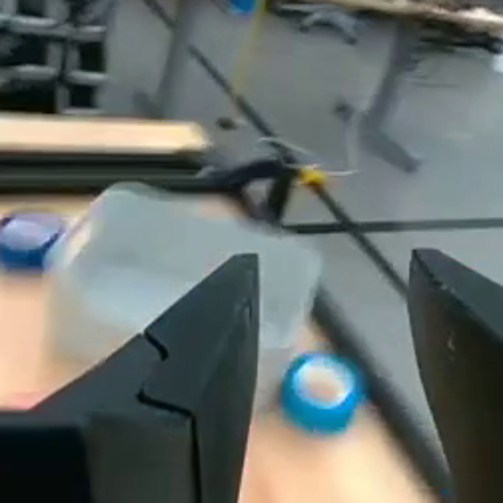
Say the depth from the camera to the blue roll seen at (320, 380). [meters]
0.504 m
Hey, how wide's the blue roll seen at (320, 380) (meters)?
0.061 m
